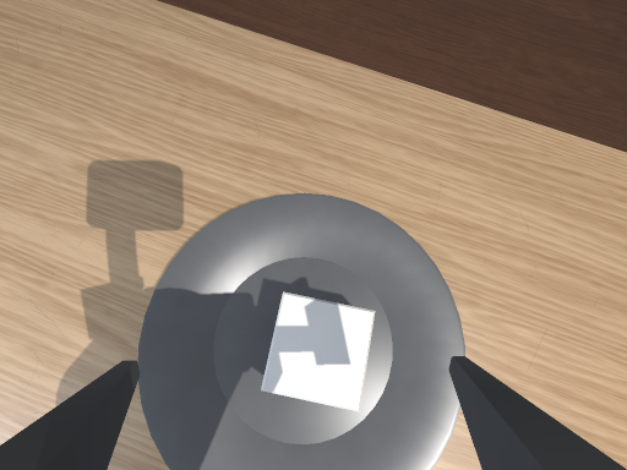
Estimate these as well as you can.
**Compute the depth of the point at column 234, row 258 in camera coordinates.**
The camera sees the point at column 234, row 258 at a depth of 29.1 cm.

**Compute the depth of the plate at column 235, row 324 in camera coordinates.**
The camera sees the plate at column 235, row 324 at a depth of 28.3 cm.

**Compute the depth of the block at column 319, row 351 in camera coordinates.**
The camera sees the block at column 319, row 351 at a depth of 22.3 cm.

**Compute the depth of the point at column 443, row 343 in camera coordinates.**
The camera sees the point at column 443, row 343 at a depth of 27.3 cm.

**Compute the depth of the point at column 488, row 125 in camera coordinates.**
The camera sees the point at column 488, row 125 at a depth of 34.1 cm.

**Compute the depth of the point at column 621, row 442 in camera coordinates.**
The camera sees the point at column 621, row 442 at a depth of 27.1 cm.

